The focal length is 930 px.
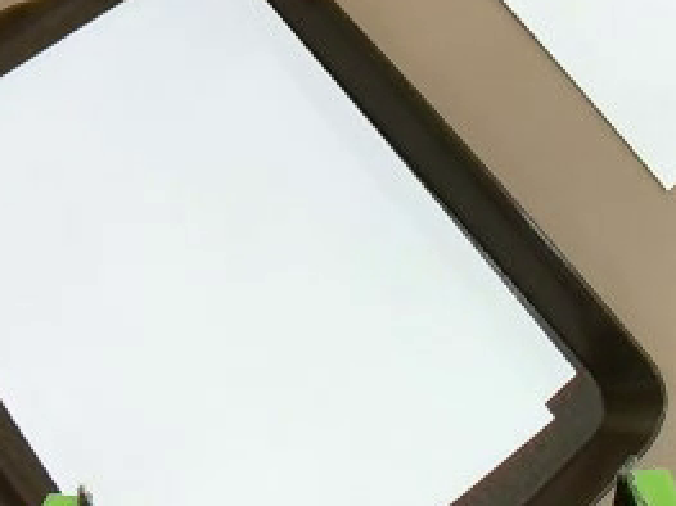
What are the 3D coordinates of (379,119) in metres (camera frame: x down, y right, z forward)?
(-0.069, 0.021, 0.472)

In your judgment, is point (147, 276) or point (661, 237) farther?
point (661, 237)

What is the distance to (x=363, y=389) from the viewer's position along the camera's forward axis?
43.7 cm

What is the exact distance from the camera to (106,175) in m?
0.444

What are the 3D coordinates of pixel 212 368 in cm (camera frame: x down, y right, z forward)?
(5.4, -5.9, 42.8)

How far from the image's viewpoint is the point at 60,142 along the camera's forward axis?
444mm

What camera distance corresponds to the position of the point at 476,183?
1.500 feet

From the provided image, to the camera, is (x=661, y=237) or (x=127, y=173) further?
(x=661, y=237)

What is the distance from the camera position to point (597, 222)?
1.590ft

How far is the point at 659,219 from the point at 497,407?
0.474 ft

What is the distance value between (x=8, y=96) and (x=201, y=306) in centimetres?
14.7

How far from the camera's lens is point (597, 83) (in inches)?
19.98

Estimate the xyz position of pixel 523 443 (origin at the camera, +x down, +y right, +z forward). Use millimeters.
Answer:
(93, 91, 443)

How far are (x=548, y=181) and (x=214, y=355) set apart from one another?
0.655 ft

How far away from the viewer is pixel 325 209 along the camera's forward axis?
458mm

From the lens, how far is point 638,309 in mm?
475

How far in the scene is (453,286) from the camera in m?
0.458

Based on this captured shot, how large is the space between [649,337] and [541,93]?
0.146 metres

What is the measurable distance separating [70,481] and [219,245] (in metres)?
0.133

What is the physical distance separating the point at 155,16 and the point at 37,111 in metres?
0.081
